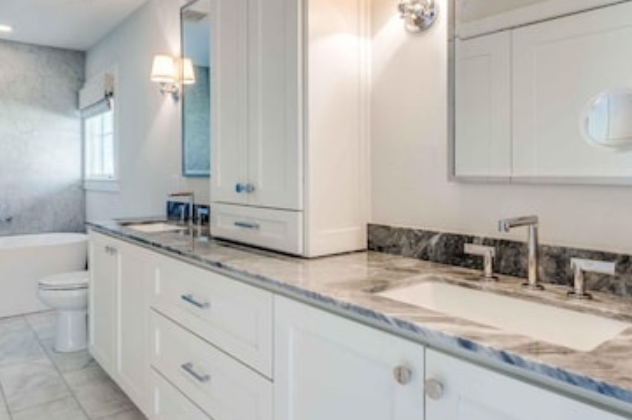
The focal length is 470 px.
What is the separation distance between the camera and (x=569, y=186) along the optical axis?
1423 millimetres

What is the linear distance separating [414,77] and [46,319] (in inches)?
134

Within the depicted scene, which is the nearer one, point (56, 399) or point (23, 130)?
point (56, 399)

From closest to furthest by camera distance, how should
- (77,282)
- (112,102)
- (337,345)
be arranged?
(337,345), (77,282), (112,102)

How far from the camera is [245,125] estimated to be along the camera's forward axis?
6.23 feet

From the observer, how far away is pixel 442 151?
1.67 meters

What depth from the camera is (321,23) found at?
167cm

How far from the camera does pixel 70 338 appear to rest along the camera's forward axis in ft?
9.70

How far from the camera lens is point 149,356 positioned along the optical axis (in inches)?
78.2

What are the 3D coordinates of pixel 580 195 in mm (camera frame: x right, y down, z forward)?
(688, -49, 1405)

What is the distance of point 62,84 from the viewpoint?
14.5 feet

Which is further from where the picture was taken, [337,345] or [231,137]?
[231,137]

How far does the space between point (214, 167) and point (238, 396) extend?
3.30ft

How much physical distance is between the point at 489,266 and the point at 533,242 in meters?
0.14

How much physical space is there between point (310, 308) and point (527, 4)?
108 cm

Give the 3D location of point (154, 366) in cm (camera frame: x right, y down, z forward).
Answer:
(-69, 66, 195)

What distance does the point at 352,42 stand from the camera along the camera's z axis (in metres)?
1.78

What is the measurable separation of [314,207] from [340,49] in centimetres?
59

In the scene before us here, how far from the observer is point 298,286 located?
4.16ft

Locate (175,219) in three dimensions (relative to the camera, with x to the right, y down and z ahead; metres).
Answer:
(-0.90, 0.06, 2.86)

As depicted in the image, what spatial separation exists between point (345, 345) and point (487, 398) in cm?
33

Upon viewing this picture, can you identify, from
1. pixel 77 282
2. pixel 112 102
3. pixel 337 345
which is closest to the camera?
pixel 337 345

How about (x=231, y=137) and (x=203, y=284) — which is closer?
(x=203, y=284)
